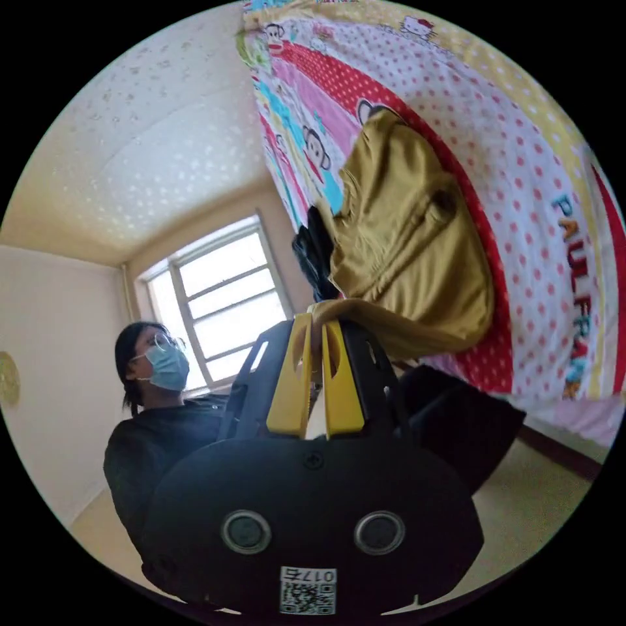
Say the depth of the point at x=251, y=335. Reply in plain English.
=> Looks like 2.19m.
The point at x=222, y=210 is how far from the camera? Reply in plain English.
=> About 1.84m.
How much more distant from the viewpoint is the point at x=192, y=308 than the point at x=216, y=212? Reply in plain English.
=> Depth difference is 0.31m.
